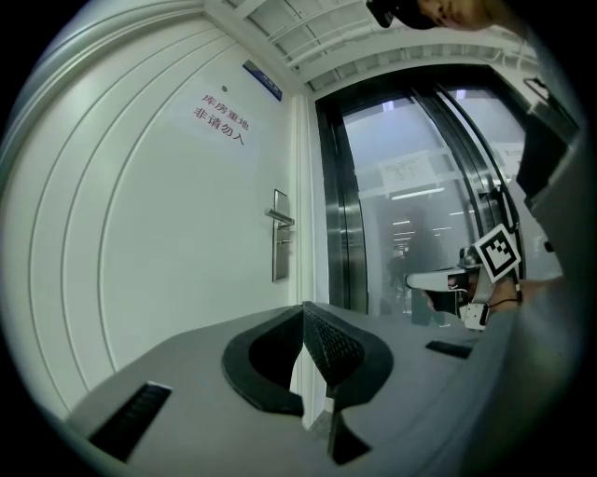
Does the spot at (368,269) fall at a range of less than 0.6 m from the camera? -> No.
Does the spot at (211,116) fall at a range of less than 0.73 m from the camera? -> Yes.
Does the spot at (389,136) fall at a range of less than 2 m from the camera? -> Yes.
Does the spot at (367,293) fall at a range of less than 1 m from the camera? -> Yes.
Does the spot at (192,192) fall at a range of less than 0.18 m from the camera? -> No.
